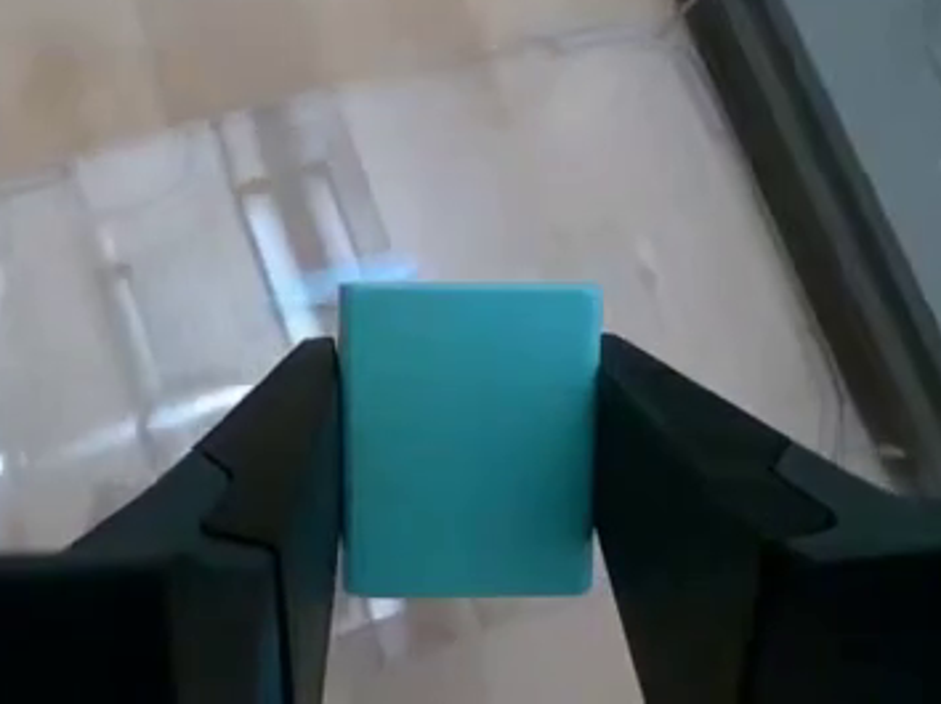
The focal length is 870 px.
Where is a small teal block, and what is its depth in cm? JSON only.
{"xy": [466, 357], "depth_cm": 9.3}
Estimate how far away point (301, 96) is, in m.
0.245
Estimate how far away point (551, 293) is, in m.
0.094
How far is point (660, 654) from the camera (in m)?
0.080
